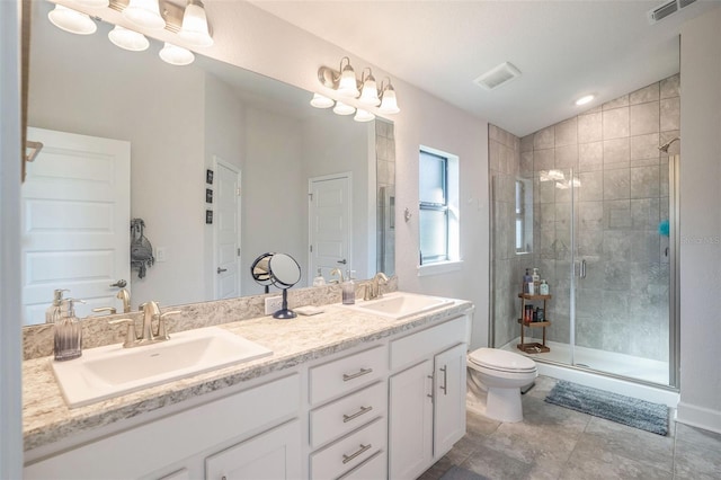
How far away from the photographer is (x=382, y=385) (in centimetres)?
148

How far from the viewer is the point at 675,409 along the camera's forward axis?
253 cm

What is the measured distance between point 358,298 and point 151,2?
168 cm

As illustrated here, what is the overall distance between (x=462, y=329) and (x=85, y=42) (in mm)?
2112

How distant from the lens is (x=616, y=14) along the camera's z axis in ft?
6.95

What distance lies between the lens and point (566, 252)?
364 centimetres

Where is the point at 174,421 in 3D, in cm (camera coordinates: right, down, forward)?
(-47, 45, 88)

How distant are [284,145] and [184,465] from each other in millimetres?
1420

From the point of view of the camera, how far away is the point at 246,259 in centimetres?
166

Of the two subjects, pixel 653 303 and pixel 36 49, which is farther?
pixel 653 303

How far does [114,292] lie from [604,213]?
158 inches

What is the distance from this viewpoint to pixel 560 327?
3.73 m

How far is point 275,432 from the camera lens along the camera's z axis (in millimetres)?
1081

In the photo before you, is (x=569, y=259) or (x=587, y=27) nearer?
(x=587, y=27)

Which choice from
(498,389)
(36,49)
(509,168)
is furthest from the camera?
(509,168)

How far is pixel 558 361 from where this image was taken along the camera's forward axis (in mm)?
3344

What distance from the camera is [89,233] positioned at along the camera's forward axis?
1.20 meters

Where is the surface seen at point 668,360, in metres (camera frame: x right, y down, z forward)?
(2.59, 1.01, 2.95)

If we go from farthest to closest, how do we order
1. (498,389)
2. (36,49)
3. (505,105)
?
(505,105) > (498,389) > (36,49)

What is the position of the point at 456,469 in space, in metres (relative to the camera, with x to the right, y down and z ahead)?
(0.52, 1.24, 1.91)

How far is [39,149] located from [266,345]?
0.95 metres

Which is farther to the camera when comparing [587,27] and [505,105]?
[505,105]

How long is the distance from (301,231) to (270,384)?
960mm
